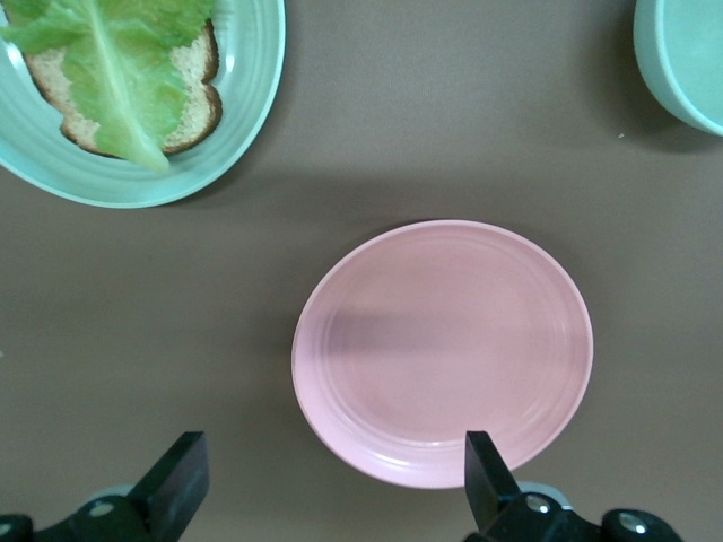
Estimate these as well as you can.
(1) How much farther forward along the tool axis is the pink plate located at x=447, y=330 than the fingertips?
[a] 14 centimeters
[b] 23 centimeters
Solution: [a] 14 centimeters
(2) sideways and vertical correction to aim the gripper at the pale green plate located at x=36, y=153?
[a] 18 centimeters right, then 13 centimeters up
[b] 18 centimeters left, then 13 centimeters up
[c] 18 centimeters right, then 13 centimeters down
[d] 18 centimeters left, then 13 centimeters down
Solution: [b] 18 centimeters left, then 13 centimeters up
(3) The pink plate located at x=447, y=330, left or right of the fingertips, and how much?
[a] 7 centimeters right
[b] 7 centimeters left
Solution: [a] 7 centimeters right
